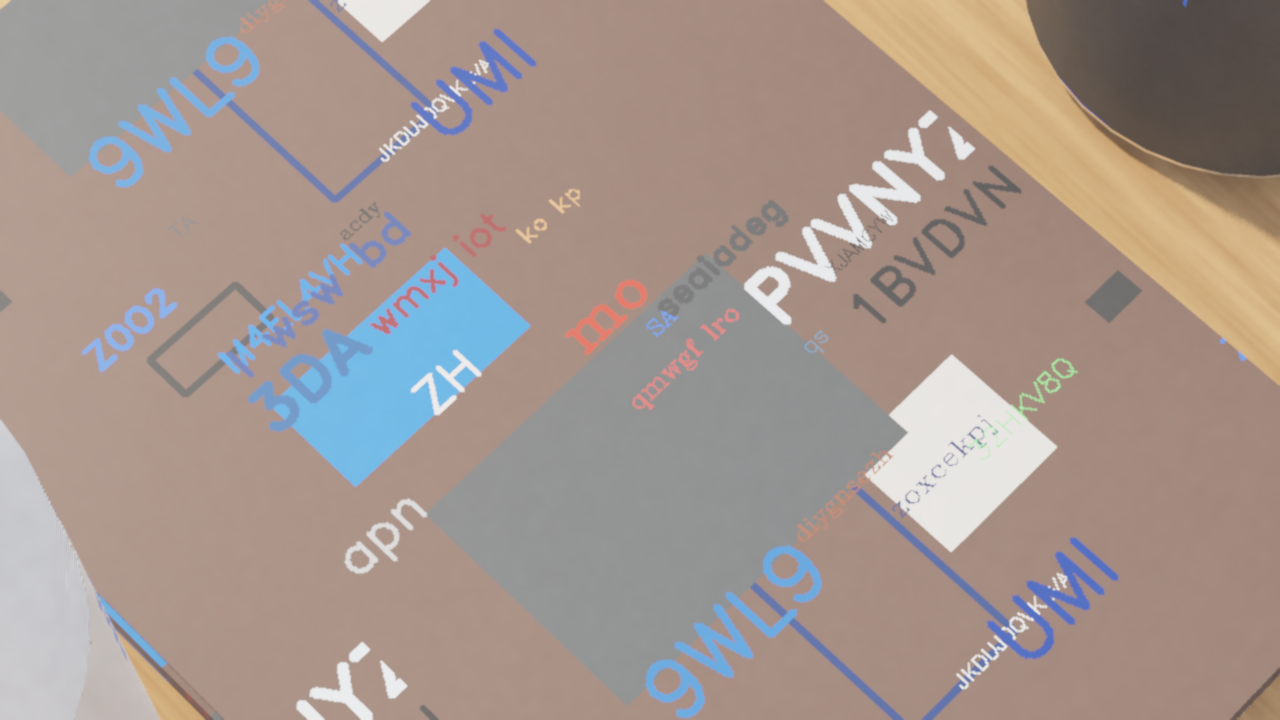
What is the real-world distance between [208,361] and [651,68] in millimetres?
87

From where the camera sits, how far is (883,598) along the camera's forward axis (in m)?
0.51

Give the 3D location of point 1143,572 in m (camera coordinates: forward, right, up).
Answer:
(0.509, 0.077, -0.032)

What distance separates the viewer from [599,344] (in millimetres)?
525

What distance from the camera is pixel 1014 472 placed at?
515 mm

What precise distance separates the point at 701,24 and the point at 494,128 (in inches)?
1.52

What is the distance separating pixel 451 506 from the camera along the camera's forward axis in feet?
1.69

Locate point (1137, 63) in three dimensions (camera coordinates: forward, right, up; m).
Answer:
(0.521, 0.078, 0.046)

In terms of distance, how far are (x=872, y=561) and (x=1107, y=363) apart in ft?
0.16

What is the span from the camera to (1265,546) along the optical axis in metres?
0.51

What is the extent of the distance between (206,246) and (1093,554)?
0.488ft

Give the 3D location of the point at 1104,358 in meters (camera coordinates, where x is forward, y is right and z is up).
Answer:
(0.523, 0.073, 0.000)

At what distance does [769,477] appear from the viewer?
20.30 inches

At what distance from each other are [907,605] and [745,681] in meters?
0.03

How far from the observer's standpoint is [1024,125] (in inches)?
21.63

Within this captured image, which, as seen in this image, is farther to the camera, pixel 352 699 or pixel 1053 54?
pixel 1053 54

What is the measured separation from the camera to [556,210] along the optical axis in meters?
0.53

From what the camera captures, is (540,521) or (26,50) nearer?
(540,521)

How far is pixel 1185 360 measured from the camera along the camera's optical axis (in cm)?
52.2

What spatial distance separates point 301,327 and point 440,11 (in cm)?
6.0
